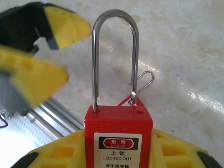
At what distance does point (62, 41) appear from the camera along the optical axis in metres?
0.202

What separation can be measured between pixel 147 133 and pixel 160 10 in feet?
0.933

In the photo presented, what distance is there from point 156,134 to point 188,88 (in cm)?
23.1

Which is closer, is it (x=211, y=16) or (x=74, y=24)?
(x=74, y=24)

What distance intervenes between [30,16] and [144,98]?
250 millimetres

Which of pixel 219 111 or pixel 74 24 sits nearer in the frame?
pixel 74 24

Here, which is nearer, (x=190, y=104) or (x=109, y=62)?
(x=190, y=104)

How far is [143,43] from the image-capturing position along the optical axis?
0.298 m

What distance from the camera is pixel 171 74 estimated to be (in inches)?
11.10

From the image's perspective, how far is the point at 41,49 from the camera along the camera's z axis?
15.87 inches

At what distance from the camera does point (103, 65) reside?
336 mm

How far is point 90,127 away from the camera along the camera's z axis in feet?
0.249

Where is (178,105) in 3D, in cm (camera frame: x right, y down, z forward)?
(13.6, 4.1, 28.2)

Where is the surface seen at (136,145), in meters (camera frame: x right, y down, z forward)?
(0.013, 0.033, 0.076)

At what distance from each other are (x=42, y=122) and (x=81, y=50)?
0.252m

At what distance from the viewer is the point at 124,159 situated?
58mm

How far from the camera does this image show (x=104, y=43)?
33.0 cm
